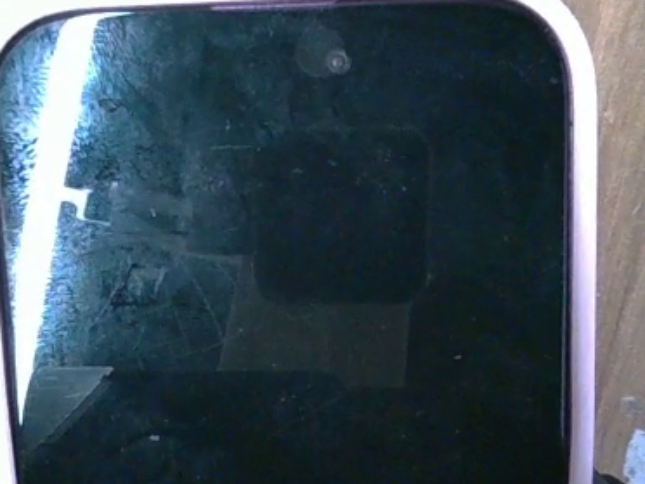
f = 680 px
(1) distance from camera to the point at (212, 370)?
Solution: 83 mm
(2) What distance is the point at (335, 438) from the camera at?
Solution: 83 mm
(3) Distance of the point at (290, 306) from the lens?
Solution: 83 mm
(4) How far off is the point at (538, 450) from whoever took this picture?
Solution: 84 mm
